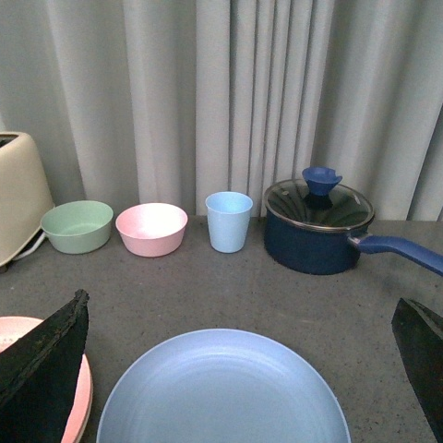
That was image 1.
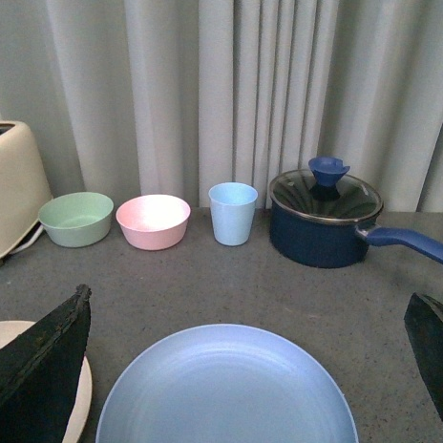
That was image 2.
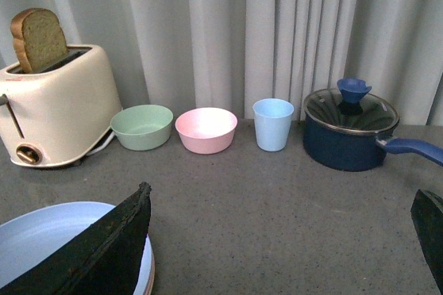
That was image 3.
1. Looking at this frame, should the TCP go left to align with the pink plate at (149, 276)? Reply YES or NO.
YES.
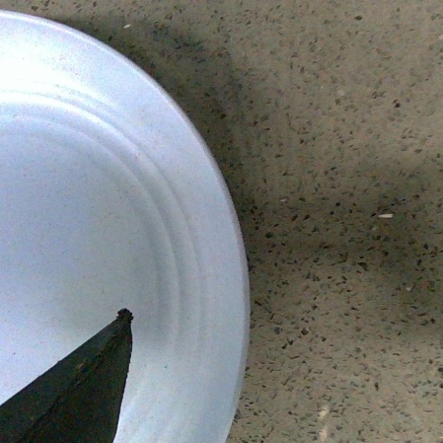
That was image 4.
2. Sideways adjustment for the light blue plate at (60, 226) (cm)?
8.6 left
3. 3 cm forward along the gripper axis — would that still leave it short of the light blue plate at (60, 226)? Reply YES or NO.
YES.
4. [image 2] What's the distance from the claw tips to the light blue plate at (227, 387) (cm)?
32.1
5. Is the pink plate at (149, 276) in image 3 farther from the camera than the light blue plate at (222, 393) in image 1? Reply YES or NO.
NO.
